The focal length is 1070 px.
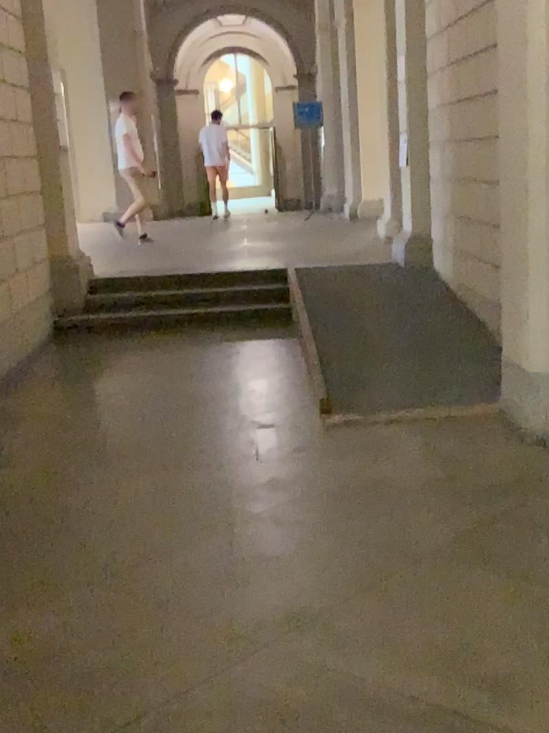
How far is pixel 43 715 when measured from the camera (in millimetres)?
2826

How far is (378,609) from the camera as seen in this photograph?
10.9ft

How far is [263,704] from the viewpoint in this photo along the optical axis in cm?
279

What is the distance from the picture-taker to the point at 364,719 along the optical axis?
2681 millimetres

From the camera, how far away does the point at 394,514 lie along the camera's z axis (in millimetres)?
4179

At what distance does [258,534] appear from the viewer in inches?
160

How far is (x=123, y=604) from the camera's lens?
3489 mm

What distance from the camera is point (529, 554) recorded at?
368 cm
